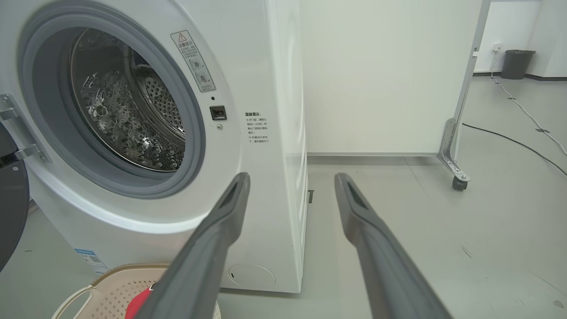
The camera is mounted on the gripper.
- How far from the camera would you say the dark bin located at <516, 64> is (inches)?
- Approximately 82.0 inches.
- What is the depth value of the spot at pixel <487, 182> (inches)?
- Approximately 31.9 inches.
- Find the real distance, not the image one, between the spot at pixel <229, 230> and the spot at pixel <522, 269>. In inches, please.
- Approximately 31.1 inches.
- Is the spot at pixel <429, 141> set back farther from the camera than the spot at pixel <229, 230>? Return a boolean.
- True
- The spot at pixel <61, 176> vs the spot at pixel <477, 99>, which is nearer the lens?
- The spot at pixel <61, 176>.
